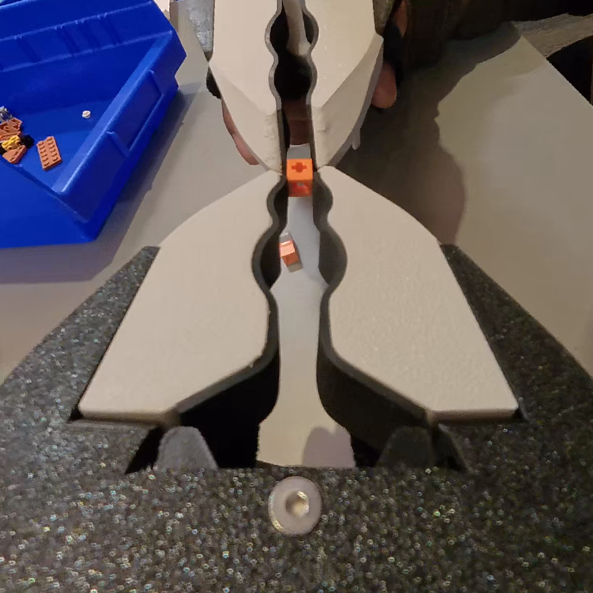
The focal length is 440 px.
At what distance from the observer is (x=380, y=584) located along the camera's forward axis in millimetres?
51

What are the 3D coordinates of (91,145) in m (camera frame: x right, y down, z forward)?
(-0.133, -0.099, 0.270)

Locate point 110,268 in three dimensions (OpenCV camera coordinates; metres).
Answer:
(-0.118, -0.021, 0.280)

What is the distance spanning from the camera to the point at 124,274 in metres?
0.09

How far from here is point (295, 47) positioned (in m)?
0.18

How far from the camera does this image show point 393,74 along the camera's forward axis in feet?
0.62

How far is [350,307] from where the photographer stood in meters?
0.08

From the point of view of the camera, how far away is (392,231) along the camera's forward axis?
98 millimetres

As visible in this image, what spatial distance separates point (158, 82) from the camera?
1.057 ft

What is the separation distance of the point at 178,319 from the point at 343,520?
42mm

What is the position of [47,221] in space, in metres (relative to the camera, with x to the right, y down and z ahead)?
(-0.158, -0.050, 0.275)

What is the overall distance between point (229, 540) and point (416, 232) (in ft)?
0.23

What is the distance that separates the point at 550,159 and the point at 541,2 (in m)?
0.16

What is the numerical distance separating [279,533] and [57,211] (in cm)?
26.5

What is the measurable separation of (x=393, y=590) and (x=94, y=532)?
0.03m

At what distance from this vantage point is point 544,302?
19.3 cm

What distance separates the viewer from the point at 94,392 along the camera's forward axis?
0.232ft
